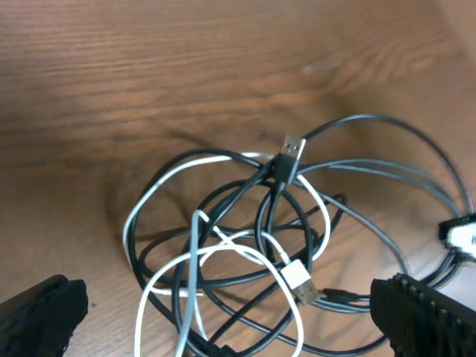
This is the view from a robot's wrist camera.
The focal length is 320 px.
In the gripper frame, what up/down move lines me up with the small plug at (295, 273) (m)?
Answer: Down by 0.087 meters.
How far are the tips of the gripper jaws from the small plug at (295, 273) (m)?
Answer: Around 0.143 meters.
